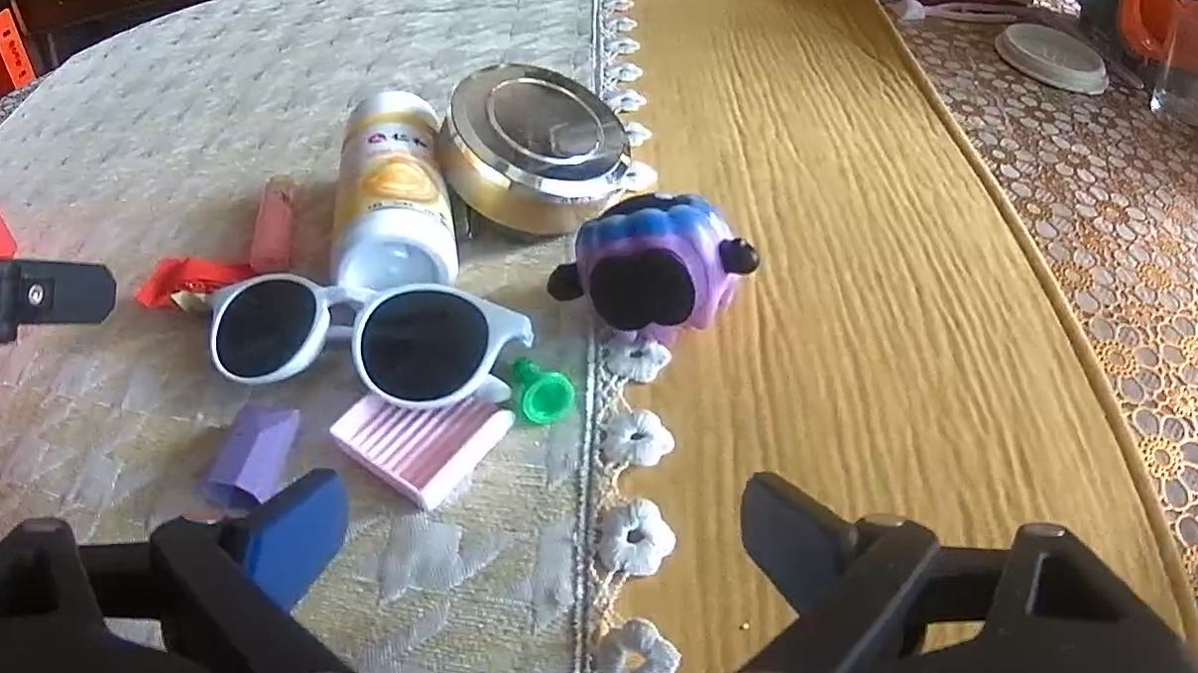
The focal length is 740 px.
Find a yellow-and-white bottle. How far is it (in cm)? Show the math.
Position in the image: (391, 198)
Edge pixels: (336, 196), (444, 182)
Size in the image = sqrt((444 - 336)^2 + (196 - 182)^2) = 109 px
True size ≈ 4.0 cm
Depth = focal length * true size / size in the image = 740 * 4.0 / 109 = 27.2 cm
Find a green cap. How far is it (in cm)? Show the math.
Position in the image: (544, 393)
Edge pixels: (514, 391), (576, 391)
Size in the image = 576 - 514 = 62 px
True size ≈ 1.9 cm
Depth = focal length * true size / size in the image = 740 * 1.9 / 62 = 22.7 cm
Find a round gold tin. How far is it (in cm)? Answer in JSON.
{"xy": [535, 149], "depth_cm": 27.3}
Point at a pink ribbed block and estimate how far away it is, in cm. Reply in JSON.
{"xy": [420, 441], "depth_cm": 21.8}
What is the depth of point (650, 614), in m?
0.179
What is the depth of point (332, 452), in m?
0.227
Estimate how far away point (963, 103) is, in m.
0.354
